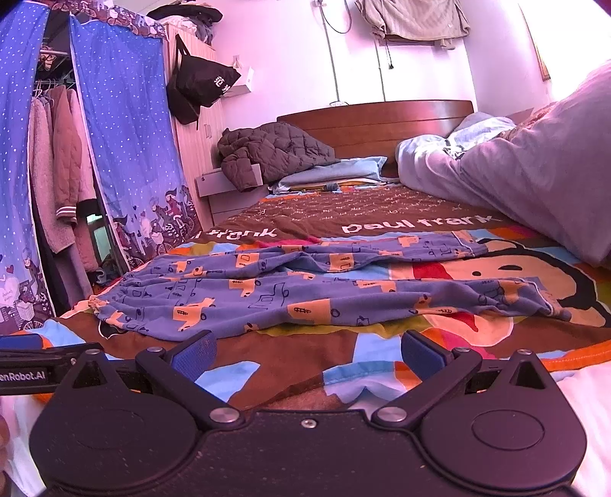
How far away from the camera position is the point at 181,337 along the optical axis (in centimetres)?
28.8

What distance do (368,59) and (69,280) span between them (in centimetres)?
224.1

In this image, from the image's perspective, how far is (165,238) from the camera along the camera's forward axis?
46.04 inches

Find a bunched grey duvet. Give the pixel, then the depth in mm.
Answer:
(535, 183), 382 mm

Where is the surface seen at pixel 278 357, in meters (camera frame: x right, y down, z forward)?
(-0.026, 0.080, 0.235)

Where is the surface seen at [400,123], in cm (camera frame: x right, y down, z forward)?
(63.1, -97.6, 176.2)

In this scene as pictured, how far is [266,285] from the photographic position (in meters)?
0.41

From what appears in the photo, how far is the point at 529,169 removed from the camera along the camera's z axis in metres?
0.40

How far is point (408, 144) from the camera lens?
58.90 inches

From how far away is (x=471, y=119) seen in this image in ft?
4.81

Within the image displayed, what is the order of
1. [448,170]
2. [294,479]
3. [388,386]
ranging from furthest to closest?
[448,170] > [388,386] > [294,479]

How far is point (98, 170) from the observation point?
814mm

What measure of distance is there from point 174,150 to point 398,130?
1442 millimetres

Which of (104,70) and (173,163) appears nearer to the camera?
(104,70)

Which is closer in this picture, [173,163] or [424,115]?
[173,163]

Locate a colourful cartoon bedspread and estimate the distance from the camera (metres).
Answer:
(382, 226), 0.681 metres

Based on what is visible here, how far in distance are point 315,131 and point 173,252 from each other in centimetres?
156.1

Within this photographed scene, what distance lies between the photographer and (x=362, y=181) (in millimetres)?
1557

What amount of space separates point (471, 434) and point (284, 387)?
16.5cm
